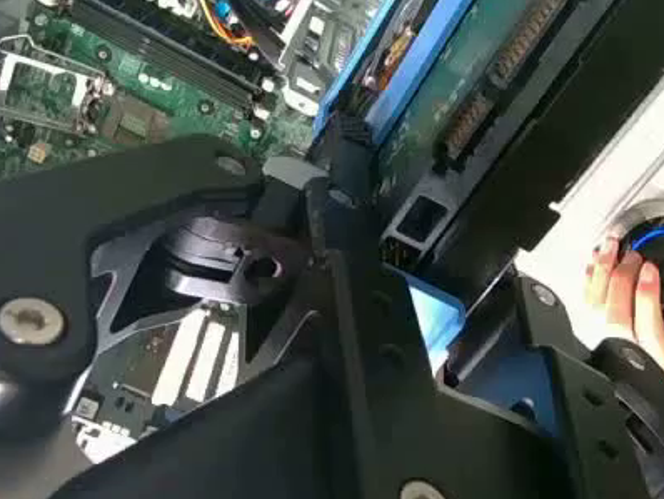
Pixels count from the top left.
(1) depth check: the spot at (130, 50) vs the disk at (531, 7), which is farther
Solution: The spot at (130, 50)
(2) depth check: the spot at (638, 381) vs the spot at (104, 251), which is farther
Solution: The spot at (638, 381)
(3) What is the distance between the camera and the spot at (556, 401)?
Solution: 8.9 centimeters
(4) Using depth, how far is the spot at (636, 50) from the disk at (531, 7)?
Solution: 1.7 centimeters
